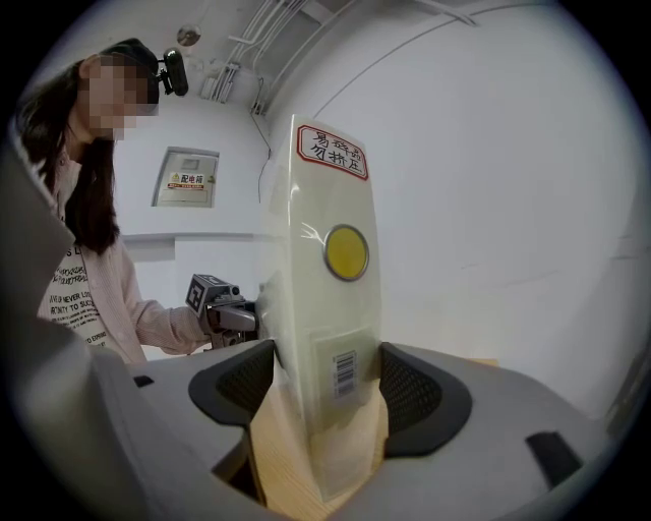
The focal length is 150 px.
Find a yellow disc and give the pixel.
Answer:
[345, 252]

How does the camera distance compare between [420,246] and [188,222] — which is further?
[188,222]

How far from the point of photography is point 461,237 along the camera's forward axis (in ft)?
1.198

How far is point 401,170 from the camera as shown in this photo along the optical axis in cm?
47.3

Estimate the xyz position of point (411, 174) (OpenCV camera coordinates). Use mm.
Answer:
(291, -305, 450)

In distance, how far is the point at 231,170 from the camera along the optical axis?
3.268 feet

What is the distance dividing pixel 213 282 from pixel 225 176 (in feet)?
3.781

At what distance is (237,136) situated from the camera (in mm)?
1025

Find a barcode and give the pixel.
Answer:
[343,374]

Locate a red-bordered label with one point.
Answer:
[331, 151]

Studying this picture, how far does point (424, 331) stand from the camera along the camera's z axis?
45.4 centimetres

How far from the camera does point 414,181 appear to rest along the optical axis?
1.465 ft

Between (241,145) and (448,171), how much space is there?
4.976 ft

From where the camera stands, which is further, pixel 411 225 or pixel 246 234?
pixel 246 234

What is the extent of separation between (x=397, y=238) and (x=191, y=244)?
1.153 meters

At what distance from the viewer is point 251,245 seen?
108.6 cm

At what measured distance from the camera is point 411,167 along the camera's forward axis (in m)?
0.445

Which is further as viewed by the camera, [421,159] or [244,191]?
[244,191]

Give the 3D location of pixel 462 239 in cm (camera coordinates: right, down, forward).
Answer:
(39.8, -6.8, 36.4)

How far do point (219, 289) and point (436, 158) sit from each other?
693 millimetres
